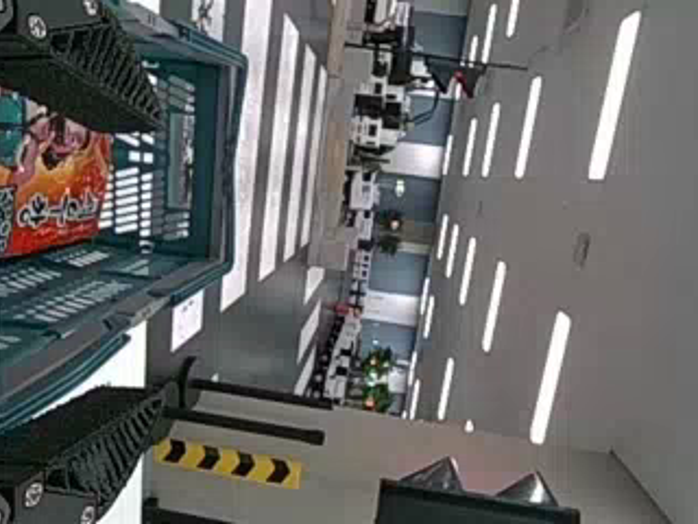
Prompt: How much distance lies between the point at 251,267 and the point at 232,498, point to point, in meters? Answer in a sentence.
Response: The vector from the point at 251,267 to the point at 232,498 has a length of 1.88 m.

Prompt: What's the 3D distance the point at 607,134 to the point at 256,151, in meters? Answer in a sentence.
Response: The point at 607,134 and the point at 256,151 sit about 2.79 m from each other.

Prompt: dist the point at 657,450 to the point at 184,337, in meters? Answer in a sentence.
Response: Taking depth into account, the point at 657,450 and the point at 184,337 are 2.72 m apart.

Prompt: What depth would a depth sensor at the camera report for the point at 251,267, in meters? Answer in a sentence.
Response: From the viewpoint of this photo, the point at 251,267 is 3.90 m away.

